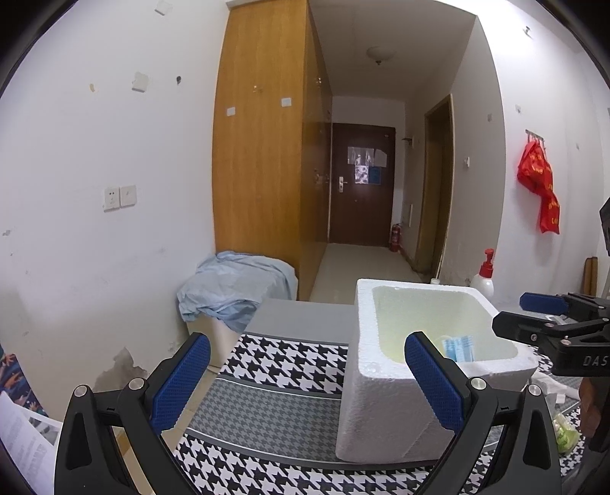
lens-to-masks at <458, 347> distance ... 21.1 cm
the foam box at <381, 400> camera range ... 14.6 cm
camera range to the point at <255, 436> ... 22.9 cm
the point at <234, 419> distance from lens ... 25.0 cm
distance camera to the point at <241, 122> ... 121.4 cm
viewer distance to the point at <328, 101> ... 261.0 cm
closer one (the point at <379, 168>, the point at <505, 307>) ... the point at <505, 307>
